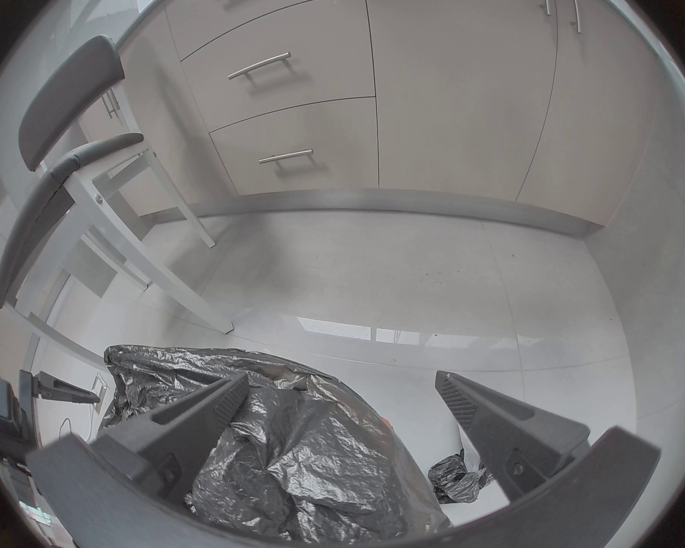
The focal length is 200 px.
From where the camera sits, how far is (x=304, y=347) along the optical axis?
38.1 centimetres

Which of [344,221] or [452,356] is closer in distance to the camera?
[452,356]

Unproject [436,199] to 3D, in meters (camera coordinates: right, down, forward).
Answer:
(0.281, -0.222, 0.537)

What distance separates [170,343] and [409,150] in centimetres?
78.4

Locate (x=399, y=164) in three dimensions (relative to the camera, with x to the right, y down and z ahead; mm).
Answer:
(138, -263, 431)

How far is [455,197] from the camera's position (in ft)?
1.684

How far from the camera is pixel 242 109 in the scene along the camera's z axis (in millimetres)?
367

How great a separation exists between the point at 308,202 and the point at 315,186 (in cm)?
13.0

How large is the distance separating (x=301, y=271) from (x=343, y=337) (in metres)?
0.208

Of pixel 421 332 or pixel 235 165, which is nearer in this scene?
pixel 421 332

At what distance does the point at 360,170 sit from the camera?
0.464 m

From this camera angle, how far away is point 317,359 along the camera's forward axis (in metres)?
0.363

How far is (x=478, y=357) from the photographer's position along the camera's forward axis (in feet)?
1.043

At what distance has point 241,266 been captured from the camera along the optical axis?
546mm

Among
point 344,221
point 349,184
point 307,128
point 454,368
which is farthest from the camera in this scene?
point 344,221

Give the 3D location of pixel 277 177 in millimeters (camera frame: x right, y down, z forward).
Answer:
(-187, -277, 521)

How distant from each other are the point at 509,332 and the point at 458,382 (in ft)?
1.329

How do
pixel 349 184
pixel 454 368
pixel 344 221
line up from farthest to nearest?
pixel 344 221
pixel 349 184
pixel 454 368

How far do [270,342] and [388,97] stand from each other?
0.568m

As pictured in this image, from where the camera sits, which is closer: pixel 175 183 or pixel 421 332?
pixel 421 332

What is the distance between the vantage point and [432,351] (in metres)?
0.343

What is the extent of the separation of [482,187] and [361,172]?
0.313 metres

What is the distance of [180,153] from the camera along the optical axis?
1.559 feet
